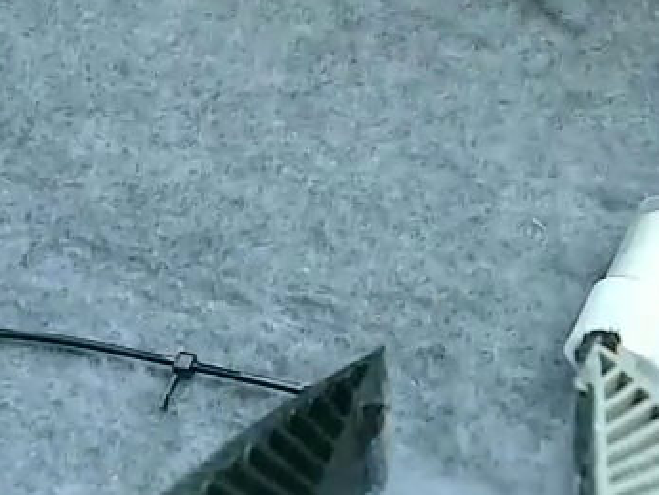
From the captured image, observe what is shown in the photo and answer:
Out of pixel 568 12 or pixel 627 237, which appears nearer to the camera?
pixel 627 237

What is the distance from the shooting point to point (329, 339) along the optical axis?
0.196 meters

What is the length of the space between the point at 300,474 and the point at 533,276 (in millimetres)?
108

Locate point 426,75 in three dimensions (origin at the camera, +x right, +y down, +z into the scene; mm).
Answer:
(25, -44, 221)

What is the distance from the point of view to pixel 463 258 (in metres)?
0.201

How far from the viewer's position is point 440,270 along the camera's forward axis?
200 mm

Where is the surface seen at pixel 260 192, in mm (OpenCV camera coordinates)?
(-17, -13, 212)

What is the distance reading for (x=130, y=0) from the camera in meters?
0.236

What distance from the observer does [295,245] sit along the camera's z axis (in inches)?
8.10

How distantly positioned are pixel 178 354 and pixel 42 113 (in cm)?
7.5

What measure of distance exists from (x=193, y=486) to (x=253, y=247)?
110 mm

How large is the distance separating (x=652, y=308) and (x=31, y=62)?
0.165 metres

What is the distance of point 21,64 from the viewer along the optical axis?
23.1cm

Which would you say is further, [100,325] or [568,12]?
[568,12]

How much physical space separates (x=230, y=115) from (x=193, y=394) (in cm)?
7.1

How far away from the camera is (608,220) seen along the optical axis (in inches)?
7.95

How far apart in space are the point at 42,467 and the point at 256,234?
0.225 feet

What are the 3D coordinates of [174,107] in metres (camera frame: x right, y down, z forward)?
(-0.039, -0.035, 0.223)

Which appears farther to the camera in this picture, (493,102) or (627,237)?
(493,102)

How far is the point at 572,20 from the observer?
0.224 m

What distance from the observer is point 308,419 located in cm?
11.6
